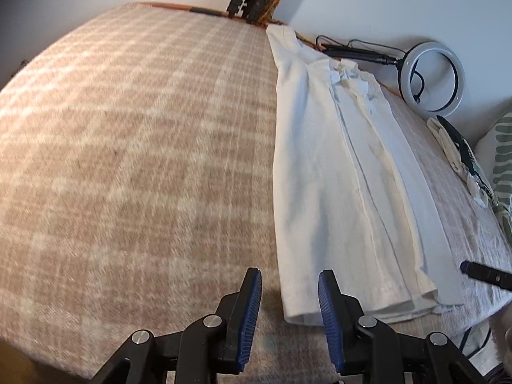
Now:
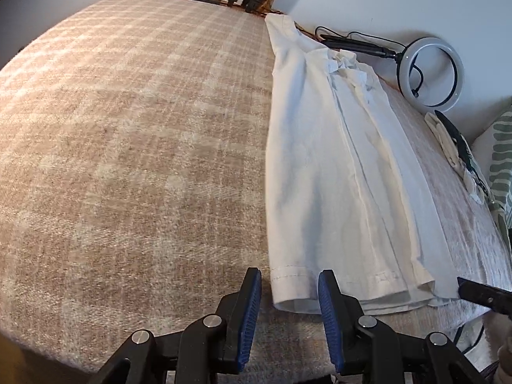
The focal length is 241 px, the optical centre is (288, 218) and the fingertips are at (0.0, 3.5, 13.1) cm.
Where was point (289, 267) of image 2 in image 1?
[299, 282]
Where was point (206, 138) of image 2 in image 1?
[214, 158]
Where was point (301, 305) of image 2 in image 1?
[310, 319]
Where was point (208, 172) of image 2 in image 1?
[218, 193]
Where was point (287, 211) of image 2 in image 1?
[295, 228]
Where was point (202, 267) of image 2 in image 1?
[216, 286]
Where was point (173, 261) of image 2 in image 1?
[189, 281]
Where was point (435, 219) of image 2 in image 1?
[438, 226]
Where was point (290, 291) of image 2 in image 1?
[299, 306]
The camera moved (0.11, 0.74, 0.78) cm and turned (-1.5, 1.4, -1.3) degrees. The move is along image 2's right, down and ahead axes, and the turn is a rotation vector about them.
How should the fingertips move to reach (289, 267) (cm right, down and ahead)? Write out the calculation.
In image 1: (299, 282)
Lens distortion: small
Without the rotation = (299, 282) rotated by (1.5, -1.4, 1.3) degrees = (292, 275)
Disparity in y = 275 - 267 = 8 px, too small to triangulate
Depth by eye ≈ 12.7 cm
Right of the camera = (x - centre x) * depth / focal length = (289 - 288) * 12.7 / 241 = 0.1 cm
Down from the camera = (y - centre y) * depth / focal length = (267 - 218) * 12.7 / 241 = 2.6 cm
Offset = (right, down, depth) - fingertips = (0.1, 2.6, 12.7) - (0.0, 3.5, 13.1) = (0.1, -0.9, -0.4) cm
Between the fingers? yes
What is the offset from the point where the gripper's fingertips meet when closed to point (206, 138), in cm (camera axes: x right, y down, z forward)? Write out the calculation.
In image 1: (214, 158)
Lens distortion: too large to triangulate
Depth by eye ≈ 16.2 cm
Right of the camera ≈ -6.0 cm
Down from the camera ≈ -5.8 cm
Offset = (right, down, depth) - fingertips = (-6.0, -5.8, 16.2) - (0.0, 3.5, 13.1) = (-6.0, -9.3, 3.1) cm
Between the fingers? no
